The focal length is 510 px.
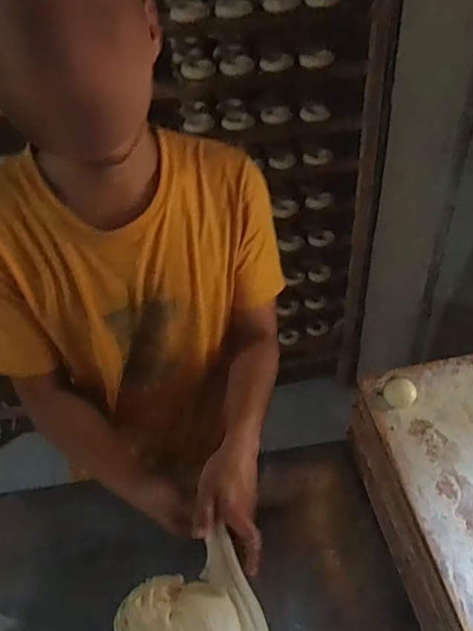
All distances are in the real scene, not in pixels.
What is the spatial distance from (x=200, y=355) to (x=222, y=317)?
2.77 inches

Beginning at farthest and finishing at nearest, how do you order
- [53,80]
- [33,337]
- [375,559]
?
1. [33,337]
2. [375,559]
3. [53,80]

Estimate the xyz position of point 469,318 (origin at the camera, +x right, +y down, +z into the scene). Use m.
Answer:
(0.552, 0.011, 1.171)

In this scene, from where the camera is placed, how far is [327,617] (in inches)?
23.83

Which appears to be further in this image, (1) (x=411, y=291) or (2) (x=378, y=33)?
(1) (x=411, y=291)

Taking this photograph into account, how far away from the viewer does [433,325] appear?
1.33 m

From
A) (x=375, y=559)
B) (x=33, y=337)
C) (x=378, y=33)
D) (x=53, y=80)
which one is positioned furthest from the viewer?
(x=378, y=33)

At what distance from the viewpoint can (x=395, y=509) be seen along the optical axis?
638mm

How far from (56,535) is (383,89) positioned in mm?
1322

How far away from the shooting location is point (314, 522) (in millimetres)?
711

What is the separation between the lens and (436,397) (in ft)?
2.36

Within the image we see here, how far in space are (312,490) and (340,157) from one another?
1.09 metres

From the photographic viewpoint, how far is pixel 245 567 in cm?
61.6

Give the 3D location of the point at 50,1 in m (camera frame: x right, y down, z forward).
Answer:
(-0.155, -0.261, 0.502)

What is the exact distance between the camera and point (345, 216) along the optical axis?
1655 millimetres

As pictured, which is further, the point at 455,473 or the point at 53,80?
the point at 455,473

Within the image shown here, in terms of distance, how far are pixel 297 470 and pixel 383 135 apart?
3.554 ft

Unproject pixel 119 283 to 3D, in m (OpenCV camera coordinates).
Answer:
(-0.152, -0.036, 0.705)

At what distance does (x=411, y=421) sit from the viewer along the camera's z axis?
0.69 meters

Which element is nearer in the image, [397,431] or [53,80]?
[53,80]

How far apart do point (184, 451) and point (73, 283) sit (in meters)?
0.36

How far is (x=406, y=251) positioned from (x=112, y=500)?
1.45m

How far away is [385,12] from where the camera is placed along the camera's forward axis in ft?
4.38
